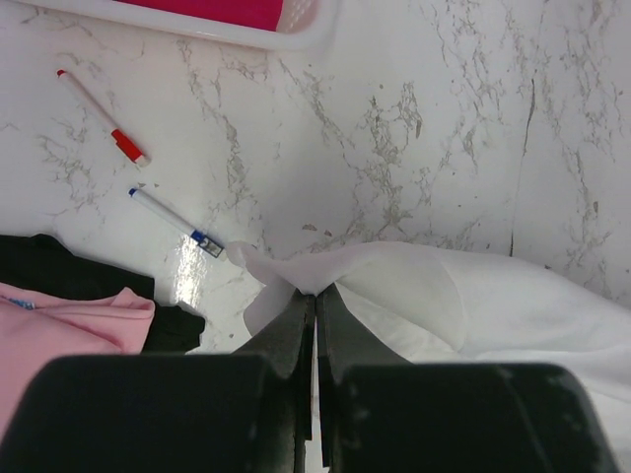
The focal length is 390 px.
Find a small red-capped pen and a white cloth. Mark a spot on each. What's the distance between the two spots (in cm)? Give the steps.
Small red-capped pen: pixel (128, 147), depth ≈ 36.1 cm
White cloth: pixel (471, 305), depth ≈ 31.4 cm
Offset across the image ≈ 33.5 cm
Depth offset = 36.1 - 31.4 = 4.7 cm
Straight-line distance = sqrt(offset across the image^2 + depth offset^2) = sqrt(33.5^2 + 4.7^2) = 33.8 cm
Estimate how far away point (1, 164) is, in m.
0.352
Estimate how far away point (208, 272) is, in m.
0.391
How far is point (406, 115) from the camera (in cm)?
42.1
